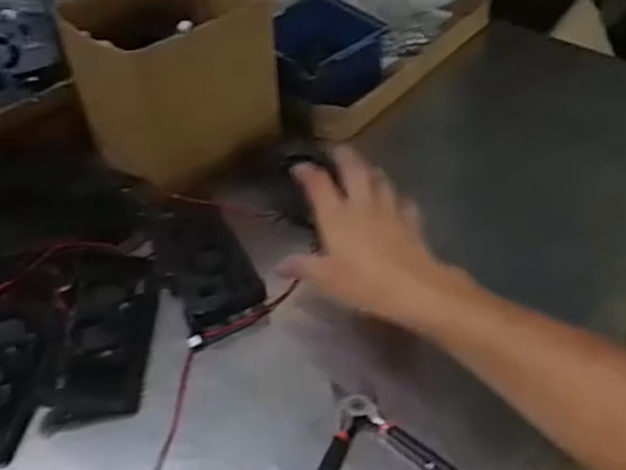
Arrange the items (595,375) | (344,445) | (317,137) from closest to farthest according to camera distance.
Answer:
1. (595,375)
2. (344,445)
3. (317,137)

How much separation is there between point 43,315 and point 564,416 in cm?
36.6

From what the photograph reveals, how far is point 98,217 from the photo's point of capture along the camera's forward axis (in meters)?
0.599

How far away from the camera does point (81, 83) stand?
66.1 cm

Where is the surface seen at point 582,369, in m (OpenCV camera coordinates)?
(0.145, 0.072, 0.380)

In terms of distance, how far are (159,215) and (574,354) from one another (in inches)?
14.00

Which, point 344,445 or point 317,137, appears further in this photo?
point 317,137

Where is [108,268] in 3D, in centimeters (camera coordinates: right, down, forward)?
(-15.8, 2.6, 56.4)

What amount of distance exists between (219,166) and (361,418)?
303mm

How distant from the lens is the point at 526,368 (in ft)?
1.339

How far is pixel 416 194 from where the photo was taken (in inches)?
33.47

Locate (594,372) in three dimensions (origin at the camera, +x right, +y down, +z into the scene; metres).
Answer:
(0.149, 0.073, 0.375)

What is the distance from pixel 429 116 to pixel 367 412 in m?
0.460

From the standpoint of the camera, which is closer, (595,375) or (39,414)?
(595,375)

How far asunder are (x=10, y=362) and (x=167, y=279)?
5.19 inches

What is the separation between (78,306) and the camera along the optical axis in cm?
53.5

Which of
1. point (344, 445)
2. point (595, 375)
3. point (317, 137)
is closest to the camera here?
point (595, 375)

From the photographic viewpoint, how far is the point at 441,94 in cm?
88.4

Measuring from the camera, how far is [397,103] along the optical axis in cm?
82.5

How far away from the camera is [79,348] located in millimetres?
519

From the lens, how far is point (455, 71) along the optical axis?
89.1cm

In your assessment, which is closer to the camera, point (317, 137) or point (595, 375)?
point (595, 375)

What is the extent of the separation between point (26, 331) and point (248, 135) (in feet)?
0.904
